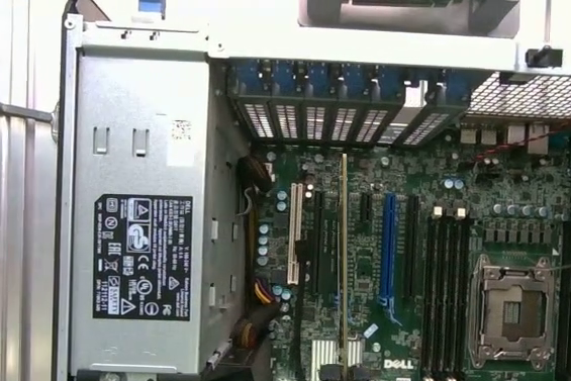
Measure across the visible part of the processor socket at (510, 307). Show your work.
Real size ~ 8.3 cm
Opposite edges: (509, 360), (512, 268)
Size in the image = sqrt((512 - 509)**2 + (360 - 268)**2) = 92 px
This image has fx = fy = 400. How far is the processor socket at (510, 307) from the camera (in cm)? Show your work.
Depth = focal length * real size / size in the image = 400 * 8.3 / 92 = 36.1 cm
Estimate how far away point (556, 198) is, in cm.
36.0
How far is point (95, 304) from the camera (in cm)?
20.5
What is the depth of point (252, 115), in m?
0.281
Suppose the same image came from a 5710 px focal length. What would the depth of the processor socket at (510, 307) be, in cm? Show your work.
Depth = focal length * real size / size in the image = 5710 * 8.3 / 92 = 515.1 cm
